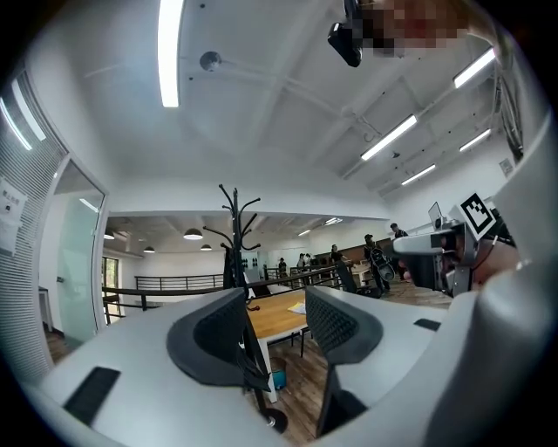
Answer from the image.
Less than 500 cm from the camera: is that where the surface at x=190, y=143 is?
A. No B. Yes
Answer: B. Yes
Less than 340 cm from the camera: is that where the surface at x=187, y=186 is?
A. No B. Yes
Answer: B. Yes
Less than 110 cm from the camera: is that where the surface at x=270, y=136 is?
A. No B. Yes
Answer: A. No
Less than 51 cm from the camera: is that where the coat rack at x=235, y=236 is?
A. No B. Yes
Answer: A. No
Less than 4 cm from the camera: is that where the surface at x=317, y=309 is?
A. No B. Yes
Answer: A. No
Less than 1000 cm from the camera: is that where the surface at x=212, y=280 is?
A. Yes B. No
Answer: A. Yes
